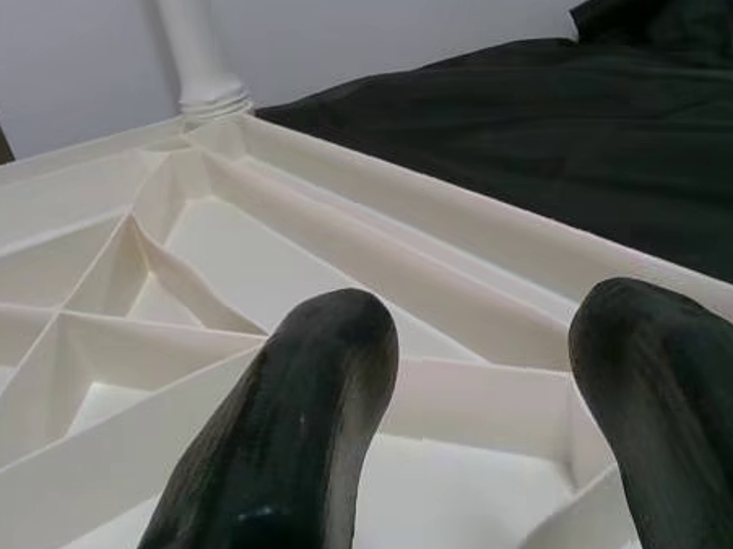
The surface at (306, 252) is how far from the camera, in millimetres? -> approximately 311 millimetres
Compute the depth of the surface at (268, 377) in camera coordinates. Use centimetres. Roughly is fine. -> approximately 7 centimetres
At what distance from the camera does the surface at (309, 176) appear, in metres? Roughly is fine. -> approximately 0.38 metres
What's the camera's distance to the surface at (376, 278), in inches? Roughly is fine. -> approximately 11 inches
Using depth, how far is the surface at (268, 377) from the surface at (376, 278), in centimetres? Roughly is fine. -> approximately 20 centimetres
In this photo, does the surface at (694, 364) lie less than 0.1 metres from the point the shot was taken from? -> yes
